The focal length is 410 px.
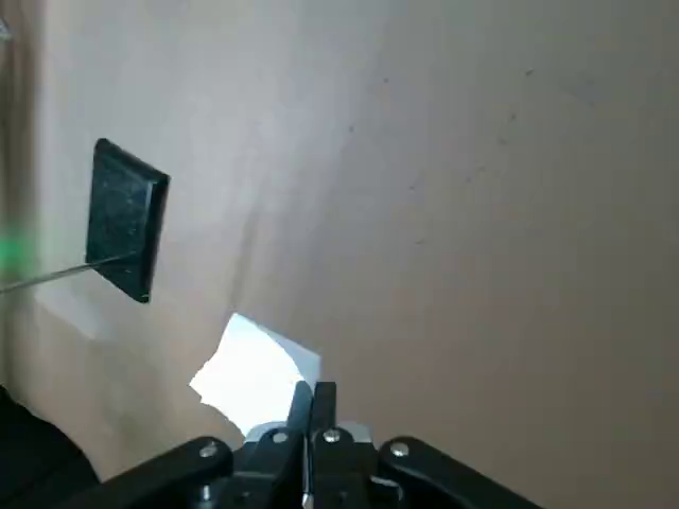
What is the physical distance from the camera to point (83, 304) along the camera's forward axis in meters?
0.705

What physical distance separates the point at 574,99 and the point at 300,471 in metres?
0.338

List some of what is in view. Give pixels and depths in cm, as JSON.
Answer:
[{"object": "white folded filter paper", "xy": [255, 372], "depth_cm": 17.5}]

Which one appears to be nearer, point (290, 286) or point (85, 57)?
point (290, 286)

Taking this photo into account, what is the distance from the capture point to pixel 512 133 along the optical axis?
345mm

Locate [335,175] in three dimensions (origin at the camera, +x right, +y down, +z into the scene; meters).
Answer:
(-0.005, -0.084, 0.429)

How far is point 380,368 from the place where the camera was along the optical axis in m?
0.462

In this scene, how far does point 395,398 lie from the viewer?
1.522 feet

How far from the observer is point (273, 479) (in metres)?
0.084

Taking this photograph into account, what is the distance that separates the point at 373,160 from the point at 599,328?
253 mm

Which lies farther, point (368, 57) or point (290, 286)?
point (290, 286)

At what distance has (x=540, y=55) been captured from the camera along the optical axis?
322 millimetres

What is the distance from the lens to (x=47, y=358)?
81.3 cm

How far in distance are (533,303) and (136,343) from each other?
0.592m

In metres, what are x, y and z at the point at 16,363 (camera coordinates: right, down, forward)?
(-0.701, 0.231, 0.881)

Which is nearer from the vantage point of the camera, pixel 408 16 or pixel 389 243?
pixel 408 16

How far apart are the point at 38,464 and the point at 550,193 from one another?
1.072 meters

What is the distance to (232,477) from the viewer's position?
85 mm
